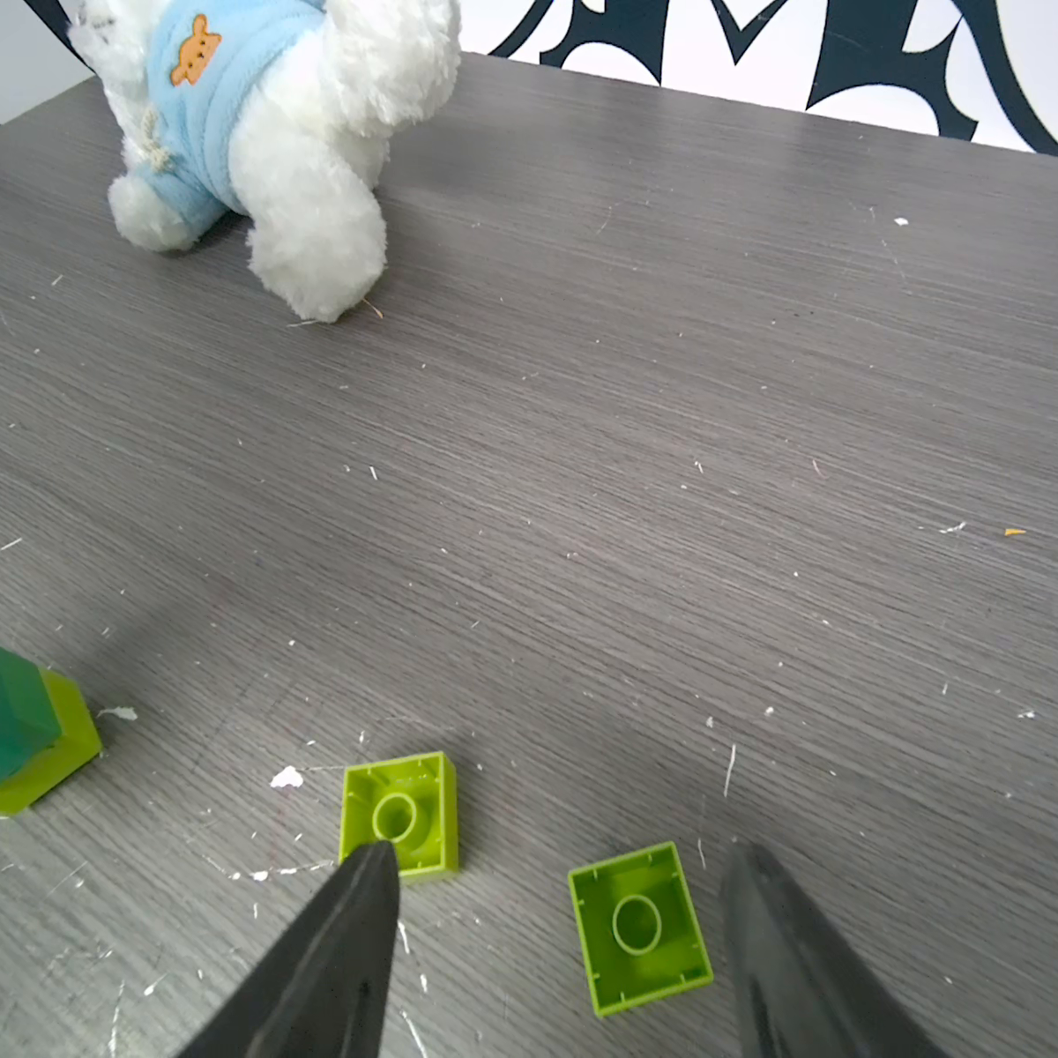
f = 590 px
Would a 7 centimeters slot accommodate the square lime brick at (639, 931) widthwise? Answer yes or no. Yes.
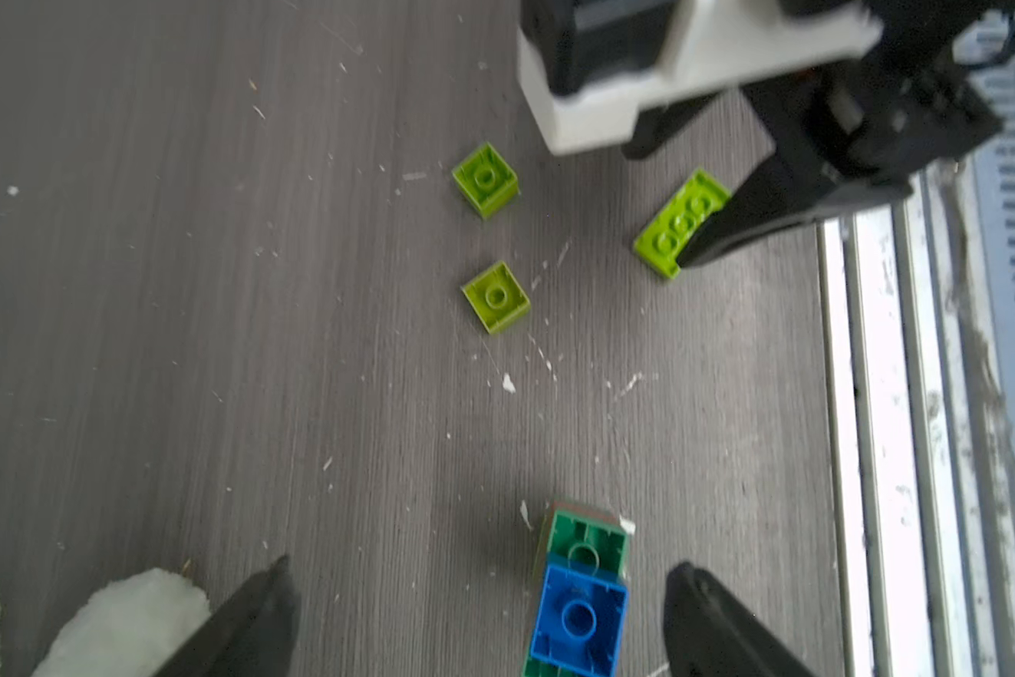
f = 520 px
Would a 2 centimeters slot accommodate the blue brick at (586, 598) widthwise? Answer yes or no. No.
